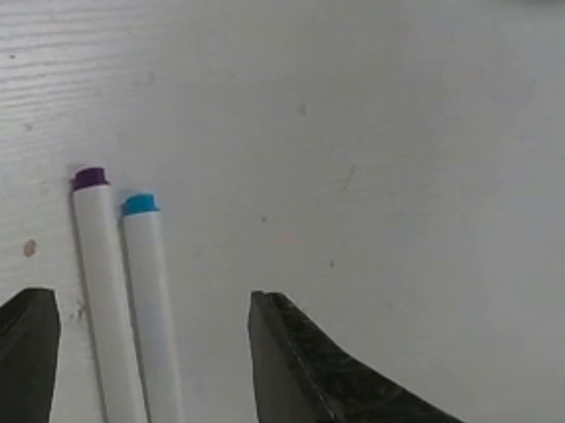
- What is the Euclidean distance between the spot at pixel [161, 103] and the spot at pixel [429, 350], in m? No need to be exact. Answer in a sentence.
- I get 0.15 m.
- Depth check: is the spot at pixel [471, 14] in front of the spot at pixel [429, 350] from the camera's point of view? Write 1 for yes and 0 for no.
- 0
- Check whether the distance from the camera to the spot at pixel [251, 285] is below 0.13 m. Write 1 for yes and 0 for no.
- 0
- Estimate the extra distance from the camera to the spot at pixel [479, 198] compared with the spot at pixel [107, 84]. Give it in m. No need to be exact. Answer in a sentence.
- It's 0.10 m farther away.
